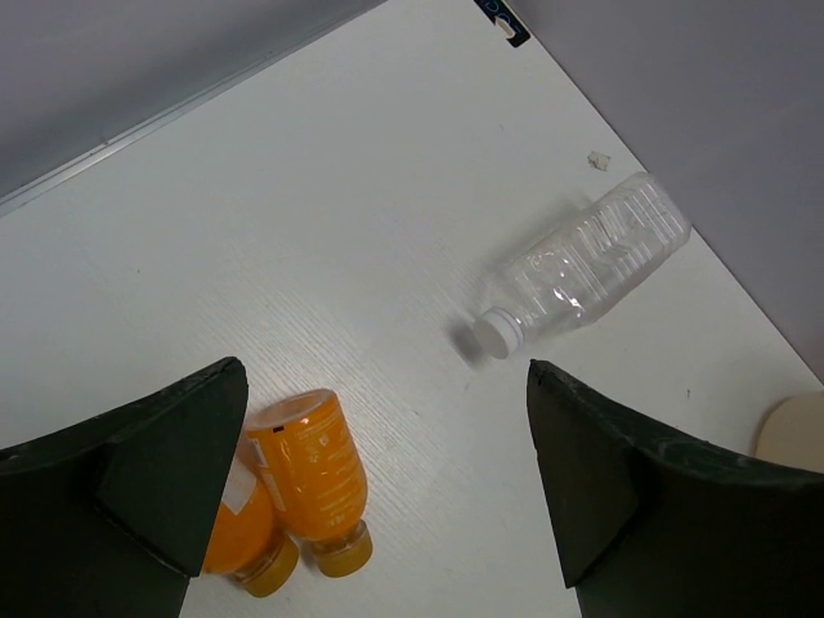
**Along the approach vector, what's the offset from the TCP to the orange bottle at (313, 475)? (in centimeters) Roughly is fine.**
Around 4 centimeters.

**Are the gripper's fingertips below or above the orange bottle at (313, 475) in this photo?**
Above.

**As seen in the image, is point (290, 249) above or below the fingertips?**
Above.

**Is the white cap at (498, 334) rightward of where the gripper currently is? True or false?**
True.

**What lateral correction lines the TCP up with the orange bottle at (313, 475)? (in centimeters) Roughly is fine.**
5 centimeters left.

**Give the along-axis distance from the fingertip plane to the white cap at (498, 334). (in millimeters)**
Around 157 millimeters.

